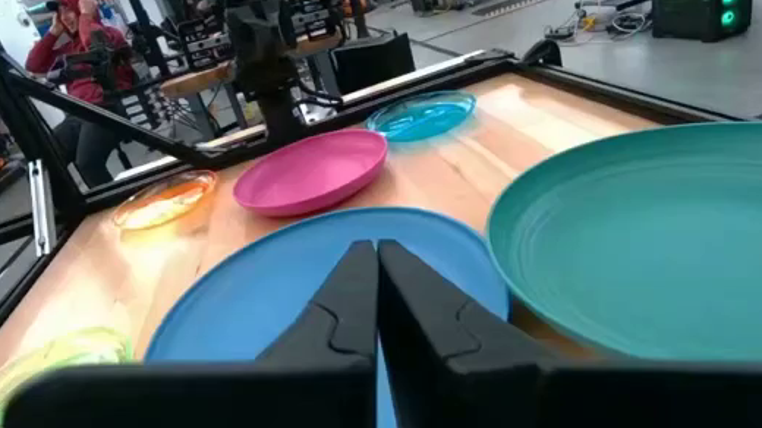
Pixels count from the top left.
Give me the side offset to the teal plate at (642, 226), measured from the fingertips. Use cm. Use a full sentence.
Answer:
Taken left-right from the claw, the teal plate at (642, 226) is located 21.4 centimetres to the right.
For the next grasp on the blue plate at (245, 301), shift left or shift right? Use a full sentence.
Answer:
In the photo, the blue plate at (245, 301) is found to the left of the gripper.
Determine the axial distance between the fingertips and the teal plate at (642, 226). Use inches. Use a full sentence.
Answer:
In the pointing direction, the distance still to close between the jaws and the teal plate at (642, 226) is 8.3 inches.
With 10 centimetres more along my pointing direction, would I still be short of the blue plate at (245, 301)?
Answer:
yep
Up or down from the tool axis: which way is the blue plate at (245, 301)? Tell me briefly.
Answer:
You'd move down.
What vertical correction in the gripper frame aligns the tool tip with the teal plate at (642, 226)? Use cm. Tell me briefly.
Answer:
Move the gripper 8.7 centimetres down.
